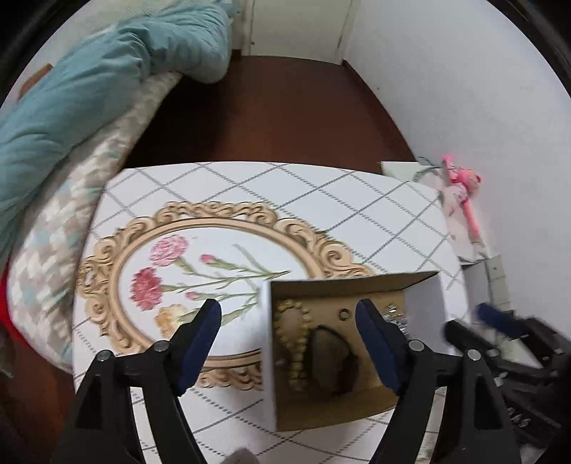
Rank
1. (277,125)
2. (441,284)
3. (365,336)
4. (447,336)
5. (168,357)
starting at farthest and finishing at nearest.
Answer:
(277,125), (441,284), (447,336), (365,336), (168,357)

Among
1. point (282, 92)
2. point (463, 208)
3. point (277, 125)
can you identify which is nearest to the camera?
point (463, 208)

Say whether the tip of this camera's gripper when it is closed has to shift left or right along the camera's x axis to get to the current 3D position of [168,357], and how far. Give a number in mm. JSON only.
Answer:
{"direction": "left", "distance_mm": 44}

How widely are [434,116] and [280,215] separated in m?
1.00

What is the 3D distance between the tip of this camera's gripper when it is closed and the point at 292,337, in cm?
9.5

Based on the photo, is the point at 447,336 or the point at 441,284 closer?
the point at 447,336

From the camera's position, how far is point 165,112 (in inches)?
37.02

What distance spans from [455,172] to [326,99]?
93.6 centimetres

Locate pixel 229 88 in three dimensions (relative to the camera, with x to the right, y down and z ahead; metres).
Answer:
(-0.365, -0.974, 1.101)

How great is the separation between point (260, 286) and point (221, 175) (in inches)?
6.24

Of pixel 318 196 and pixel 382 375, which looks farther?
pixel 318 196

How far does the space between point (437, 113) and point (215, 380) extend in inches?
46.18

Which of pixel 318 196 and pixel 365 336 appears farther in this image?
pixel 318 196

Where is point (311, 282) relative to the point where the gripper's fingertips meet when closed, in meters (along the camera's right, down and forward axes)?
(0.019, -0.004, 0.038)

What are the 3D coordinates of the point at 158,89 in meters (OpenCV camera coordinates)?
(-0.348, -0.414, 0.407)

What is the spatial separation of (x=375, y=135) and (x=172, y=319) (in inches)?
50.91

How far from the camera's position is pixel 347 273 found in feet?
0.81

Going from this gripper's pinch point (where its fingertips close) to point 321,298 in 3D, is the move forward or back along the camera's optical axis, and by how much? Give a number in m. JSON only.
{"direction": "forward", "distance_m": 0.096}

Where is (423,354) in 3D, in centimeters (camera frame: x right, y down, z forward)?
(5.4, 4.4, 6.5)

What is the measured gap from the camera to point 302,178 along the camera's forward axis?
0.29 meters

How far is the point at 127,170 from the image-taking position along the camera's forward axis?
0.26 meters

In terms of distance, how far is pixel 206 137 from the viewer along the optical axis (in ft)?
2.90

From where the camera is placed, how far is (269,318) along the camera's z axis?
5.78 inches

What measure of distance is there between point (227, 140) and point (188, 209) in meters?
0.79

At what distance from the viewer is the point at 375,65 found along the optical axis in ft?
3.55

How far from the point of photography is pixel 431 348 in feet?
0.58

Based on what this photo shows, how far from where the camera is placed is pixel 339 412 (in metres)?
0.14
